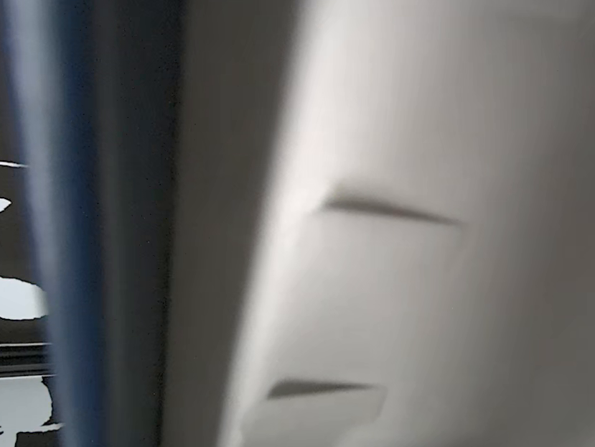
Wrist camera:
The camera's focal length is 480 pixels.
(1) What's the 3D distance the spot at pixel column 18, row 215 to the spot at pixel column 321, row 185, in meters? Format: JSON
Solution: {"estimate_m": 0.569}
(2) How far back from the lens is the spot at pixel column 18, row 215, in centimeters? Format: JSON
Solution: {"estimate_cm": 54.5}
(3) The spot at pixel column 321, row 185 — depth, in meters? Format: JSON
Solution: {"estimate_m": 0.053}
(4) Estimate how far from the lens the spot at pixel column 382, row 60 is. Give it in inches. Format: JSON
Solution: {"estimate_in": 1.8}
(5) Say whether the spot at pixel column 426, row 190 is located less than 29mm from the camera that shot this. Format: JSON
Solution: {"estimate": false}
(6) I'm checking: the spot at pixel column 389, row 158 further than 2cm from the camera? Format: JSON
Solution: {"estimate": true}
